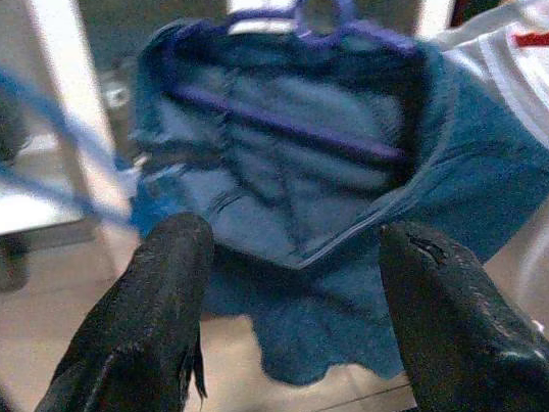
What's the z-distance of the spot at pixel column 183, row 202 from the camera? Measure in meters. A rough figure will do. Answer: 0.35 m
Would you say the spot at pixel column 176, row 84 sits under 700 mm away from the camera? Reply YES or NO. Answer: YES
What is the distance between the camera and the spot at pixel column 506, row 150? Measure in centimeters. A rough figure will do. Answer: 26 cm
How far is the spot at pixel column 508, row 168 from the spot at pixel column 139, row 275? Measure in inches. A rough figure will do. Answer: 10 in
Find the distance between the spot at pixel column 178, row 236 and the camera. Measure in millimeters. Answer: 85 mm
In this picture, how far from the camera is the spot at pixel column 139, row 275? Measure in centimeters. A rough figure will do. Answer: 7 cm
